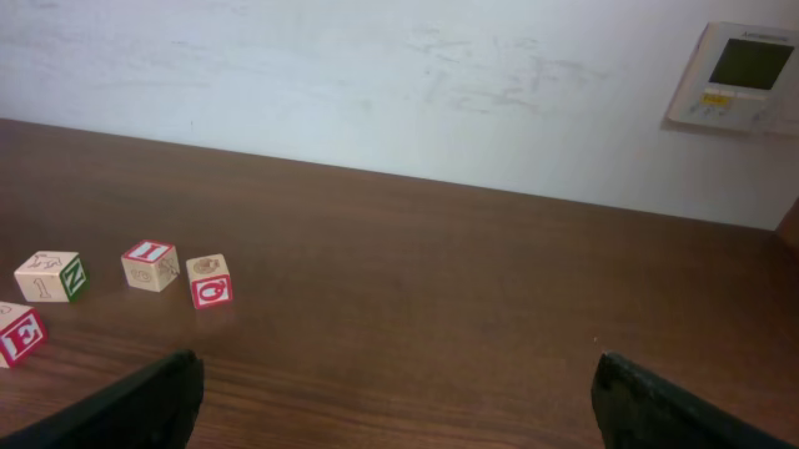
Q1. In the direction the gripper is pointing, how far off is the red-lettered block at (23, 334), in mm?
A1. 142 mm.

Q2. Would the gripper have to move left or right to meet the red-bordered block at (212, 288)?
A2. Looks like left.

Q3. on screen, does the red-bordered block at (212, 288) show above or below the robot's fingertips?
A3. In the camera image, the red-bordered block at (212, 288) is above the robot's fingertips.

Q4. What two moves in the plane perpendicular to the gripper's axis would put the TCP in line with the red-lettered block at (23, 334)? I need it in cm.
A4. Move 25.4 cm left and 11.1 cm down.

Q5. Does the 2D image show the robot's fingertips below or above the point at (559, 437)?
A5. The robot's fingertips appear above the point at (559, 437) in the 2D image.

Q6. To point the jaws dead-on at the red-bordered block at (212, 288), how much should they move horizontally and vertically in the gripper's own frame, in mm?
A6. You'd move 152 mm left and 116 mm down.

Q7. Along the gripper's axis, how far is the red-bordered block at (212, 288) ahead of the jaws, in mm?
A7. About 207 mm along the axis.

